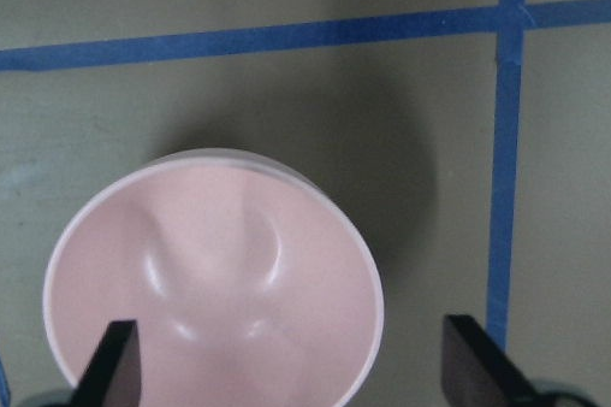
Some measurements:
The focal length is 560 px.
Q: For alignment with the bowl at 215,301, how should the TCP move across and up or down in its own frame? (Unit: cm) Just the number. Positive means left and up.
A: [2.6, -2.6]
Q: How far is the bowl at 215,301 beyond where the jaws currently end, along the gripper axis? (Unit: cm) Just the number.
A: 8.7
